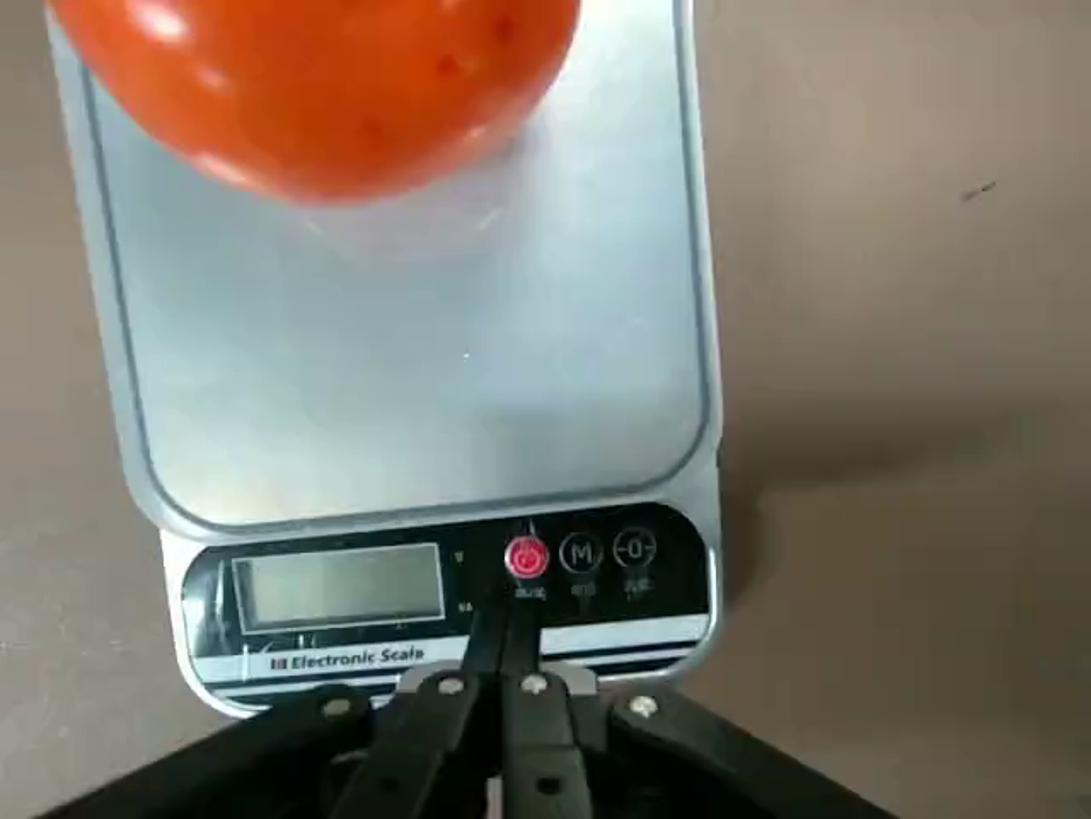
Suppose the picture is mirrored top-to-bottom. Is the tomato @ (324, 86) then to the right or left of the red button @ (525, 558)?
left
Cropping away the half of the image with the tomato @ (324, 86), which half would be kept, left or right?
right
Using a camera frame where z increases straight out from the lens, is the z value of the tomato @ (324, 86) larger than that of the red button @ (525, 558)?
no
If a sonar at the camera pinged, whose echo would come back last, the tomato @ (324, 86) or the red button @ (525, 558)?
the red button
